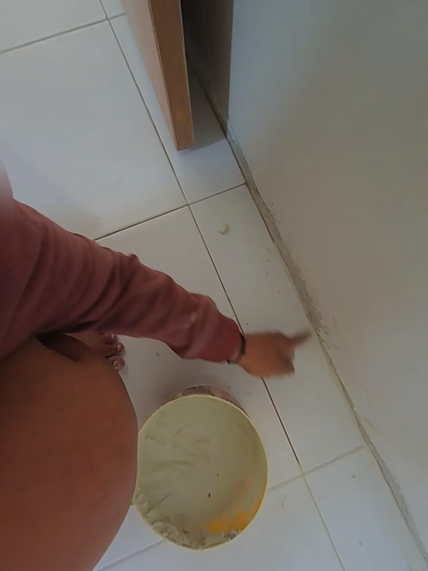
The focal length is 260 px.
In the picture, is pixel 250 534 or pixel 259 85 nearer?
pixel 250 534

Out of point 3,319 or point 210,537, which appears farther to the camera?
point 210,537

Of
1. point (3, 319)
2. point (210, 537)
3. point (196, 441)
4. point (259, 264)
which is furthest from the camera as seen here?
point (259, 264)

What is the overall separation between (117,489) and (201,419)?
0.296 meters

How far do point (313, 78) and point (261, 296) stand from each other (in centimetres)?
44.1

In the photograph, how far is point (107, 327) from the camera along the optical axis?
0.304m

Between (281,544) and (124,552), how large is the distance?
232 millimetres

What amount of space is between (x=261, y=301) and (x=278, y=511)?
1.058 feet

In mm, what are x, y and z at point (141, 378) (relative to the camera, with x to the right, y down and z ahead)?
(-120, 153, 430)

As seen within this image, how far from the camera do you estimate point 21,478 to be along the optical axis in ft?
0.367

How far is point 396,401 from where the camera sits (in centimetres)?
40.3

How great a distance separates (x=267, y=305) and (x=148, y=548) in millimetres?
411

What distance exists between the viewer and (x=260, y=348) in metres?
0.369

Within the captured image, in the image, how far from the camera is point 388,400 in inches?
15.89

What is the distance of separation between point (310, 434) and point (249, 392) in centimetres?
11.2

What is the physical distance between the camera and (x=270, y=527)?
0.389m

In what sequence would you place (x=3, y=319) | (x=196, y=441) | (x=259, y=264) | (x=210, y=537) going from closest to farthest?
(x=3, y=319) → (x=210, y=537) → (x=196, y=441) → (x=259, y=264)

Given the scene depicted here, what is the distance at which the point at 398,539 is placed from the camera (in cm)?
38.7

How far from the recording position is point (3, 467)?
11.1 cm

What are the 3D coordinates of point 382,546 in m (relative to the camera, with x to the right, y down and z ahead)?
(0.256, 0.396, 0.396)

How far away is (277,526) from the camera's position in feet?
1.281

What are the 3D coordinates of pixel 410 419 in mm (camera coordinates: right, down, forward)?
(296, 202, 393)
